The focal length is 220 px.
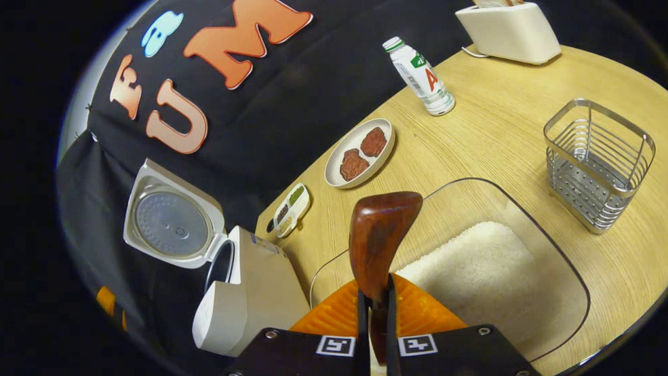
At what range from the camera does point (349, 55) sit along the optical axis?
21.46 inches

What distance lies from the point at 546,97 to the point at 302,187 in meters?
0.631

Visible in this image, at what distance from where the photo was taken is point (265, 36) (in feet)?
1.571

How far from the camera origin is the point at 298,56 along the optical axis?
0.540 meters

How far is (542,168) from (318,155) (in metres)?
0.726

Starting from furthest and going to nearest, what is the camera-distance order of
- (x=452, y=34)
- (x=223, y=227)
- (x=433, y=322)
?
(x=452, y=34), (x=223, y=227), (x=433, y=322)

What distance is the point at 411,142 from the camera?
0.396 m

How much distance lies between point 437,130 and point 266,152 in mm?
625

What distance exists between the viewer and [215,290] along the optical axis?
0.622 feet

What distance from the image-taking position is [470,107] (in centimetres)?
31.6

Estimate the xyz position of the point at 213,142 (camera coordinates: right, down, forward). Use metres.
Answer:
(-0.478, -0.190, 0.741)

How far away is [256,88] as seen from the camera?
0.604 metres

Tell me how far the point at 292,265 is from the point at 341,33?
719 millimetres

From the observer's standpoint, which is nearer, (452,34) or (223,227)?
(223,227)

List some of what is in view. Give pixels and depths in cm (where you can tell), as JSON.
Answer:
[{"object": "dark wooden spoon", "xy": [380, 239], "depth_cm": 8.9}, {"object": "wooden table", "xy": [516, 117], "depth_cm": 22.8}, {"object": "cooker", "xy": [251, 293], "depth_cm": 23.2}, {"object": "small divided dish", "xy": [291, 208], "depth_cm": 59.8}, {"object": "wire chopstick holder", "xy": [597, 161]}, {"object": "white bottle", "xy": [420, 77], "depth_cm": 30.8}]

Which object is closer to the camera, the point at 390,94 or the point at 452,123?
the point at 452,123

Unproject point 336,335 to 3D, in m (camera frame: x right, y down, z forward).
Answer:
(-0.003, 0.073, 0.074)

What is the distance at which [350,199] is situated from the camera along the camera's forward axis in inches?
17.33
